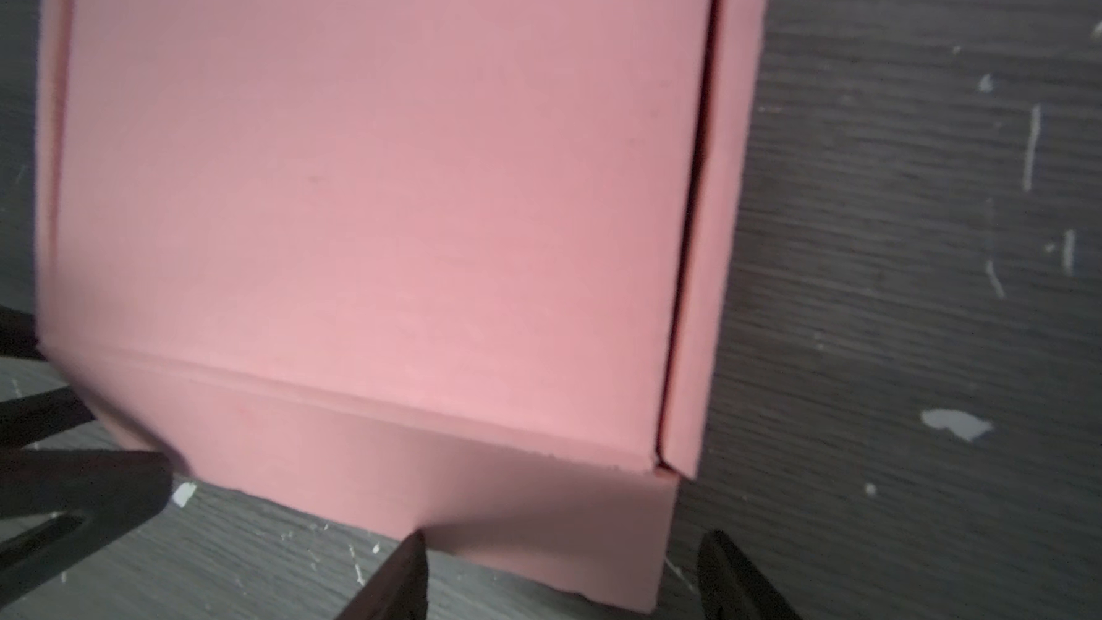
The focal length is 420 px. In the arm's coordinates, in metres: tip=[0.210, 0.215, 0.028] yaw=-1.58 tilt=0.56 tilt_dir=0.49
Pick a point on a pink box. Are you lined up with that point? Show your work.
Pink box: pixel (385, 258)
Spot straight below the gripper: (561, 553)
Offset right in the picture ~ -0.024 m
Offset up in the picture ~ 0.060 m
Picture right, in the arm's axes = (cos(yaw), sin(yaw)) = (cos(-1.58), sin(-1.58)) = (-0.009, -1.000)
Picture up, in the arm's axes = (-sin(yaw), cos(yaw)) = (1.000, -0.009)
Move = offset right * picture right + offset up * picture up = -0.024 * (-0.009, -1.000) + 0.060 * (1.000, -0.009) = (0.060, 0.023) m
Target = tip + move = (0.210, 0.215) + (0.060, 0.023) = (0.270, 0.238) m
Length of the move = sqrt(0.060**2 + 0.023**2) = 0.064 m
Lined up (within 0.02 m)? 0.064 >= 0.02, so no
